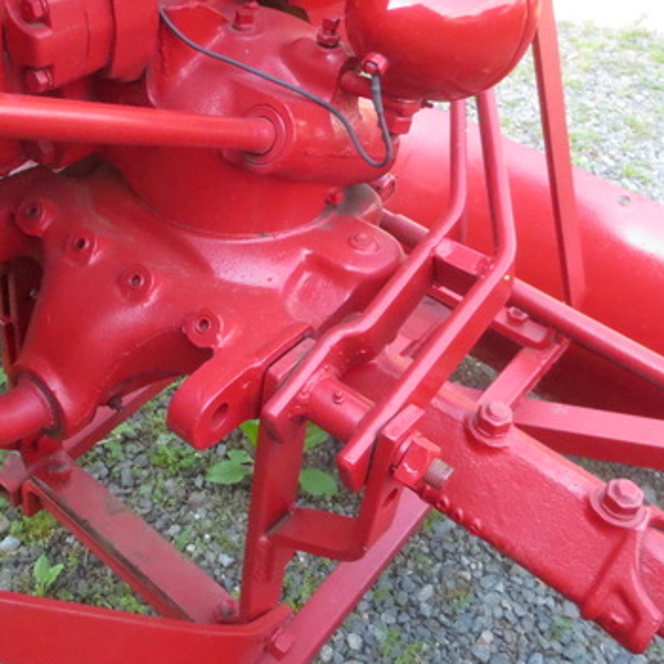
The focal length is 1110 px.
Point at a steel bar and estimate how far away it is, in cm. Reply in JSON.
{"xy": [461, 315], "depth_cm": 97.8}
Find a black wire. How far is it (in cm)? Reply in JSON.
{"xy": [306, 95], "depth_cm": 94.6}
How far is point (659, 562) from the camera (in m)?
0.91
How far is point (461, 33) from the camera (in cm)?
84.6
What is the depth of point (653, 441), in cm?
117.4
